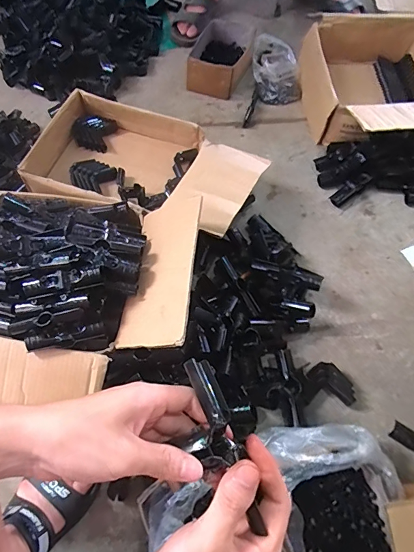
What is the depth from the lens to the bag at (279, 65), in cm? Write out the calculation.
Edge pixels: (269, 34), (274, 106)
True span across the line of sight ≈ 20.4 cm
Apparent span = sqrt((274 - 269)^2 + (106 - 34)^2) = 72 px
Focal length ≈ 400 px
Depth = focal length * true span / apparent span = 400 * 20.4 / 72 = 113.3 cm
